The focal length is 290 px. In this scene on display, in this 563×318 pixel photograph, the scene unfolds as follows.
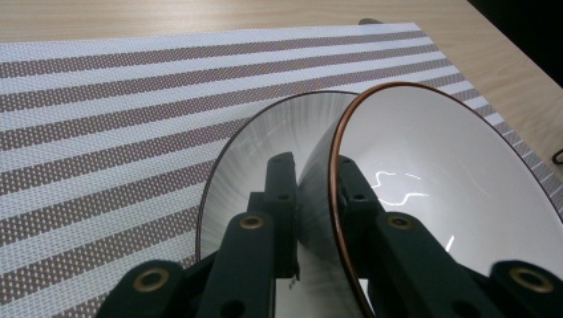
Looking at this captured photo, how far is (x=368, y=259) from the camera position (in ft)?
0.24

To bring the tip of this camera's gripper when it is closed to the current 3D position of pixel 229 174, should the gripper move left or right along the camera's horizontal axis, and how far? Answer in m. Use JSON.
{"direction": "left", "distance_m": 0.032}

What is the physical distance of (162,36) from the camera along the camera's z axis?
0.661ft

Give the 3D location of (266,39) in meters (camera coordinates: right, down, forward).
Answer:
(-0.013, -0.099, 0.236)

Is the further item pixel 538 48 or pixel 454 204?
pixel 538 48

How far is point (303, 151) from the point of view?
0.17 meters

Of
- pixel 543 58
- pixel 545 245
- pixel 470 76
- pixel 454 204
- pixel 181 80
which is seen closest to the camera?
pixel 545 245

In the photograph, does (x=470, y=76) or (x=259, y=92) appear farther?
(x=470, y=76)

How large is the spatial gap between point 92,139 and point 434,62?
0.32m

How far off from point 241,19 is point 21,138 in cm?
17.3

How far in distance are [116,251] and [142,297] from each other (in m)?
0.09

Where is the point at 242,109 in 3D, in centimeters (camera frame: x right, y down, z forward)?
(-2.6, -3.3, 19.0)

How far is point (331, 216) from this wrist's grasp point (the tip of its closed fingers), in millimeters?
41

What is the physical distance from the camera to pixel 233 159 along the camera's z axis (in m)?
0.13

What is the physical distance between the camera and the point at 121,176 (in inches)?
5.69

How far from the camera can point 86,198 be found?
135mm

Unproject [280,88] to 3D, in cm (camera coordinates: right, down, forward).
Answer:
(-0.1, -5.2, 21.2)

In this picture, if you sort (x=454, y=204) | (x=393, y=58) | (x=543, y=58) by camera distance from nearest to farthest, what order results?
1. (x=454, y=204)
2. (x=393, y=58)
3. (x=543, y=58)

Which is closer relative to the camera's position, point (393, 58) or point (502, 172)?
point (502, 172)

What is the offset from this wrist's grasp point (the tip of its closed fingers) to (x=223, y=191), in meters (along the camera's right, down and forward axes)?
(-0.033, 0.006, 0.003)

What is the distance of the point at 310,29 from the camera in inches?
10.30

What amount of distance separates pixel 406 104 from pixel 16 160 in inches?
7.17

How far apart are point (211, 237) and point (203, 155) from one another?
75 millimetres

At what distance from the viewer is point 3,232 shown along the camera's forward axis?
0.388 feet

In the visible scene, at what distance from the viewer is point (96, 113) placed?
157 millimetres

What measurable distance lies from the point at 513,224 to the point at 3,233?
0.703 ft

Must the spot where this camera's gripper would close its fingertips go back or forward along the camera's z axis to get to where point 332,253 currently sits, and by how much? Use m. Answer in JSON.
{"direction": "back", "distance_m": 0.043}
